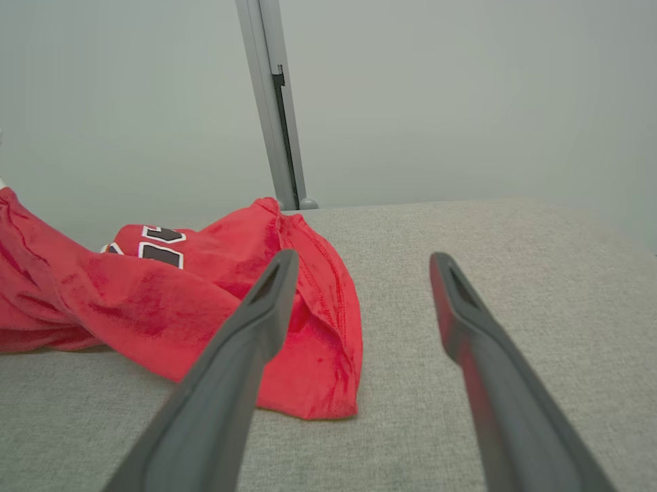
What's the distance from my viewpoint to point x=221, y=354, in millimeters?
The depth is 72 mm.
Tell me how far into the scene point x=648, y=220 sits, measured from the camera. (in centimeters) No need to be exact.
Roughly 66 cm.
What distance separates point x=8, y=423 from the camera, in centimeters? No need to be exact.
It's about 21 cm away.
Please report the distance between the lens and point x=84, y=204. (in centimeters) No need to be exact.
Point x=84, y=204 sits about 75 cm away.
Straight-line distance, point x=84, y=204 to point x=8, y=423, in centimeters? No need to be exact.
About 66 cm, straight-line.
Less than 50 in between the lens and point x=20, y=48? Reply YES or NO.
YES.
